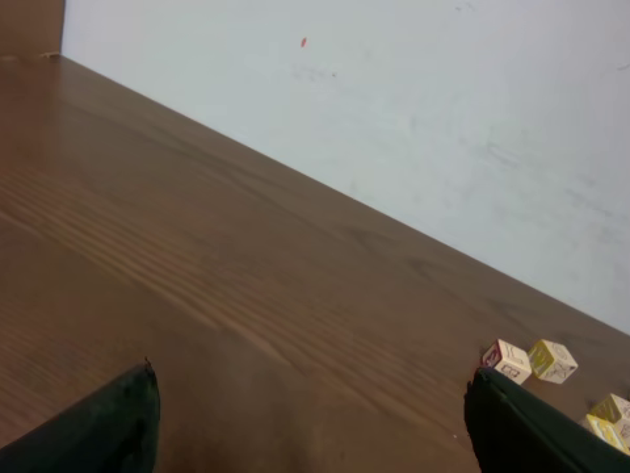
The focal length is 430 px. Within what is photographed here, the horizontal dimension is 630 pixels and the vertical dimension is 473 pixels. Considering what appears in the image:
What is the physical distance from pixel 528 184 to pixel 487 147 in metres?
0.072

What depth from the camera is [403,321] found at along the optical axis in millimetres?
420

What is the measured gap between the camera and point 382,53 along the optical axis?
20.58 inches

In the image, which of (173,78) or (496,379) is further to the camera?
(173,78)

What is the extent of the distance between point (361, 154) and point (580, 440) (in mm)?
539

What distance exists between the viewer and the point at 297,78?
0.560m

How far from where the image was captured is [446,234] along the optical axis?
600 mm

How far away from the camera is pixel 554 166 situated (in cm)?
52.9

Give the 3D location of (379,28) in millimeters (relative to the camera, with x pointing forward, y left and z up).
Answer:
(511, -78, 251)

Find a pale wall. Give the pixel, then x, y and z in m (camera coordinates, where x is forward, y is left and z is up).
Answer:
(442, 118), at (0.538, -0.162, 0.149)

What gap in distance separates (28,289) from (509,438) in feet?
1.016

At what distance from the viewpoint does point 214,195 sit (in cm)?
47.7

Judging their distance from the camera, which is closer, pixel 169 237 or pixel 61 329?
pixel 61 329

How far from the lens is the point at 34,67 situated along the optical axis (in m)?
0.567

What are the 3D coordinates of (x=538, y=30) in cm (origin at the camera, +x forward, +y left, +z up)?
(47.6, -25.2, 23.1)

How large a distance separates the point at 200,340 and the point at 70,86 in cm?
44.9

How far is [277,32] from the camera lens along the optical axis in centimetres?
54.1

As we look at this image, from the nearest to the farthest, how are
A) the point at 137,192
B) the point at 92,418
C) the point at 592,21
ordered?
the point at 92,418
the point at 137,192
the point at 592,21
